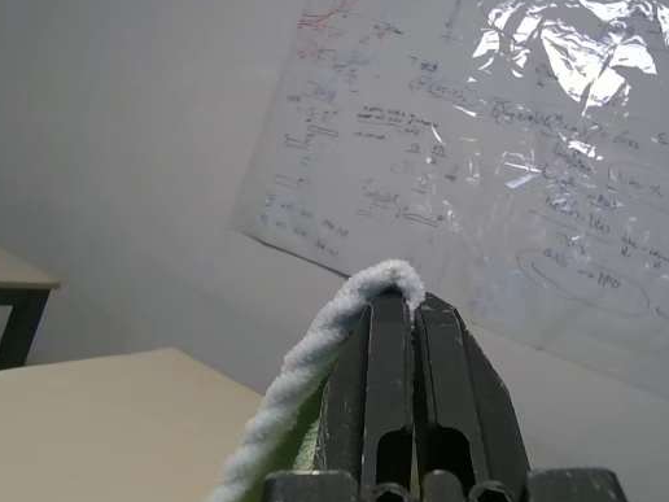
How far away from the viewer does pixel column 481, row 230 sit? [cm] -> About 121.0 cm
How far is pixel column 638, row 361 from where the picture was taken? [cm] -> About 106.9 cm
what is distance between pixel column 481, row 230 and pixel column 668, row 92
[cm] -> About 49.7 cm
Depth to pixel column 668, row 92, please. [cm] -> About 108.5 cm
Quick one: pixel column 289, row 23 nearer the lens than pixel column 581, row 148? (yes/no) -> No
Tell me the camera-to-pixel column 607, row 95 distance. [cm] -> About 113.2 cm
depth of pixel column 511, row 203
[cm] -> About 119.1 cm
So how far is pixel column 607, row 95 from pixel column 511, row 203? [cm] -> About 31.8 cm
